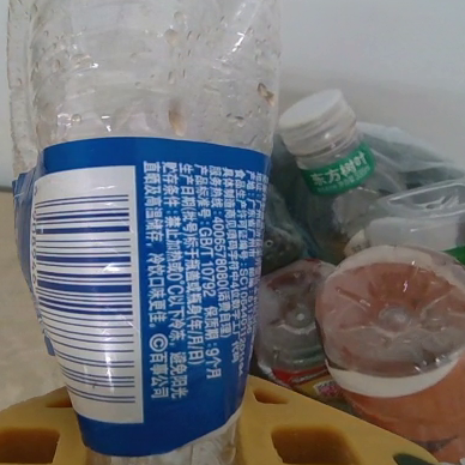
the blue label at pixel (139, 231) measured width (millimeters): 33
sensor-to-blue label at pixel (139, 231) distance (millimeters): 60
